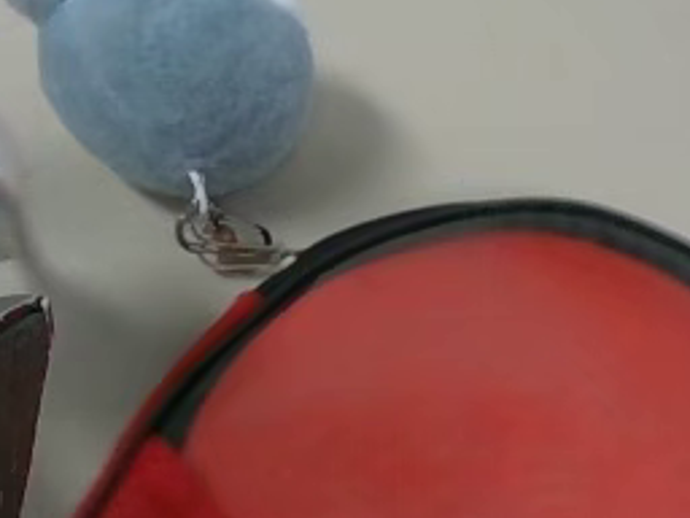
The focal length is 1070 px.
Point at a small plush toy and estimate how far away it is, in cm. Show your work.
Position in the image: (173, 47)
Opposite edges: (37, 48), (311, 75)
Size in the image = √((311 − 37)² + (75 − 48)²) = 275 px
True size ≈ 7.3 cm
Distance from the camera = focal length × true size / size in the image = 1070 × 7.3 / 275 = 28.4 cm
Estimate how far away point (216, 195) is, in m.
0.320
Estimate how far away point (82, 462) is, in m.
0.259
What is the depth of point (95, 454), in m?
0.261
